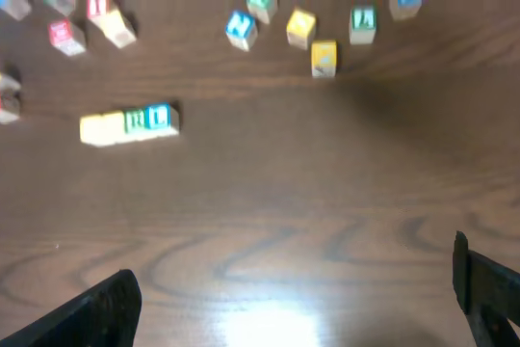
Relative to my gripper, is the yellow block near (x=301, y=23) on the left or the right?
right
How far must the end effector move forward until its tips are level with the yellow block near (x=301, y=23)?
0.364 metres
